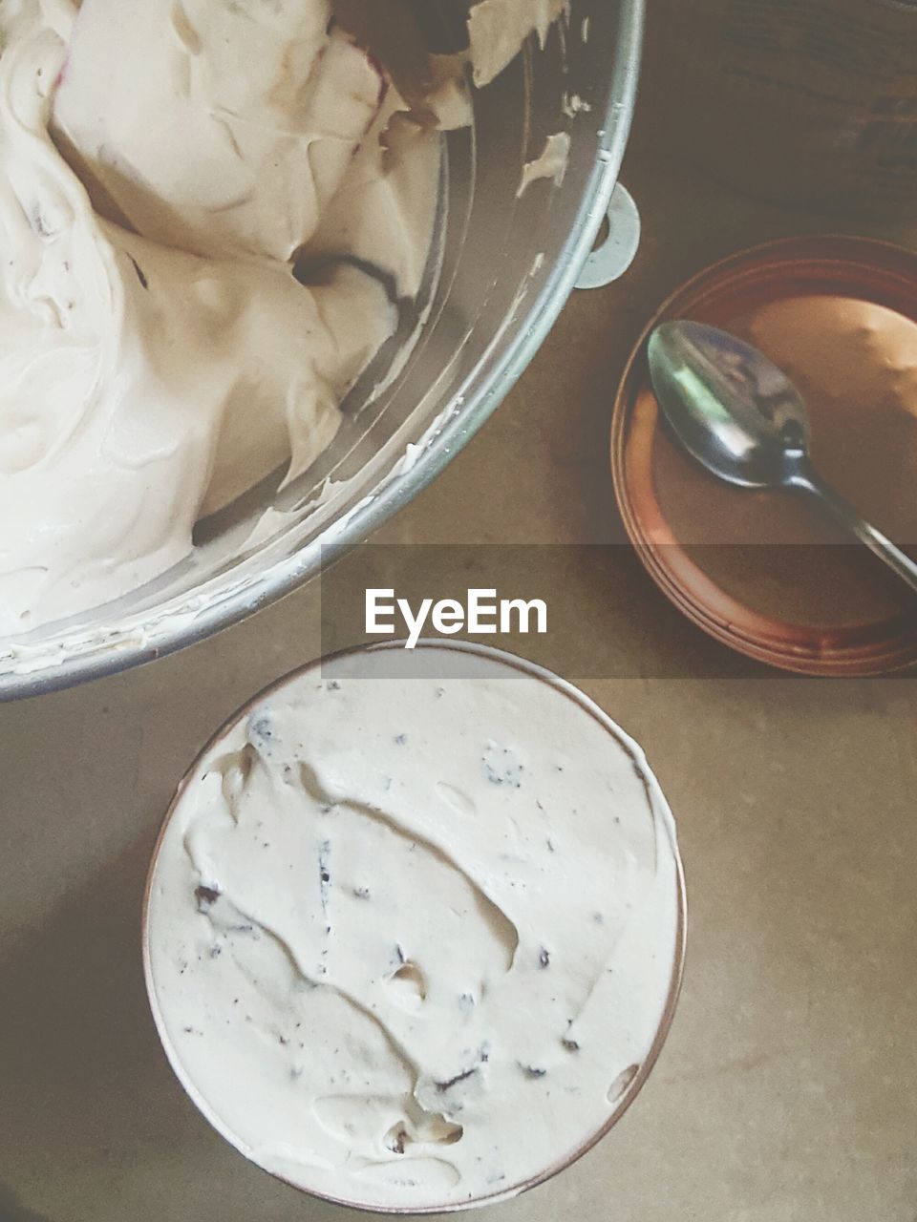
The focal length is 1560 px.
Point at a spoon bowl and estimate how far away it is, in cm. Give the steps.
Pixel: (728, 404)
Endpoints: (657, 327), (791, 472)
Size in pixels = √((791 − 657)² + (472 − 327)²) = 197 px
Physical size ≈ 5.1 cm
Distance from the camera = focal length × physical size ÷ size in pixels = 1560 × 5.1 ÷ 197 = 40.4 cm
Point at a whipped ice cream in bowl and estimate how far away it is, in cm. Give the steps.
Pixel: (417, 929)
Endpoints: (358, 1208), (476, 645)
Size in pixels = √((476 − 358)² + (1208 − 645)²) = 575 px
Physical size ≈ 13.5 cm
Distance from the camera = focal length × physical size ÷ size in pixels = 1560 × 13.5 ÷ 575 = 36.6 cm
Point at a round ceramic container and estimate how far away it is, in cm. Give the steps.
Pixel: (628, 963)
Endpoints: (148, 973), (676, 846)
Size in pixels = √((676 − 148)² + (973 − 846)²) = 543 px
Physical size ≈ 12.8 cm
Distance from the camera = focal length × physical size ÷ size in pixels = 1560 × 12.8 ÷ 543 = 36.8 cm
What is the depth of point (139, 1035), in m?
0.408
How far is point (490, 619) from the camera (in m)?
0.420
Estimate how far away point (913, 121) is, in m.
0.375
